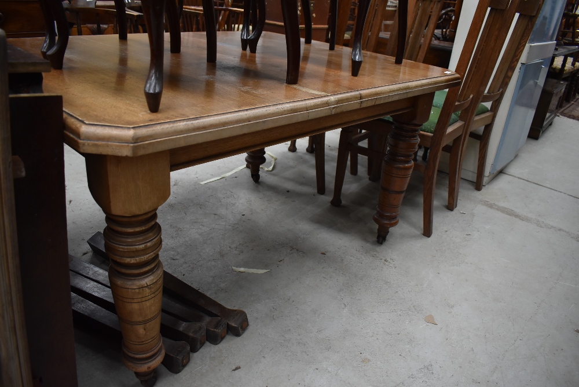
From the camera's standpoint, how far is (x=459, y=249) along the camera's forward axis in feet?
6.38

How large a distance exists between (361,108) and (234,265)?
0.79 meters

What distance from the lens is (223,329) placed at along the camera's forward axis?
1.29m

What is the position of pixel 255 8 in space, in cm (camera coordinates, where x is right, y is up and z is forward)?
(-15, 82, 188)

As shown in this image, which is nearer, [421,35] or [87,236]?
[87,236]

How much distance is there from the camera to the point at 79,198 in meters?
2.02

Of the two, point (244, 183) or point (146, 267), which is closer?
point (146, 267)

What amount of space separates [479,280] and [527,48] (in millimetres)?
1421

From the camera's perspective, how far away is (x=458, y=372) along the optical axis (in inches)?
50.1

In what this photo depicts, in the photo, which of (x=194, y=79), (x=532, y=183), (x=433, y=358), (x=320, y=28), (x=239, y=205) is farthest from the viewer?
(x=320, y=28)

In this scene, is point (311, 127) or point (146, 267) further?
point (311, 127)

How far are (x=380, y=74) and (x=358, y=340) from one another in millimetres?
887

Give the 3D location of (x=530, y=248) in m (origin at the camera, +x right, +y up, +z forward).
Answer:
(1.15, -0.26, 2.01)

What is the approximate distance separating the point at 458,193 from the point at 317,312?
1329 millimetres

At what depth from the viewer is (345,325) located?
1415 millimetres

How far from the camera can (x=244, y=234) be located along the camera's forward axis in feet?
6.15

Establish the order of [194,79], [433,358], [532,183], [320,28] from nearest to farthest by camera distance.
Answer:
[194,79]
[433,358]
[532,183]
[320,28]

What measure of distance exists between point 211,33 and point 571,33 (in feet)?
17.9

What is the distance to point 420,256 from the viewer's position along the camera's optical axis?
1859mm

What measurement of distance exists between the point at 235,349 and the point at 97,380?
1.26 feet

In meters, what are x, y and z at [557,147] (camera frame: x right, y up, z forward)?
(2.26, 0.39, 3.57)

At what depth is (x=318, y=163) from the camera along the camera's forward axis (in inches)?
89.3

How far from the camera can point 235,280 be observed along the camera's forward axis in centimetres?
158
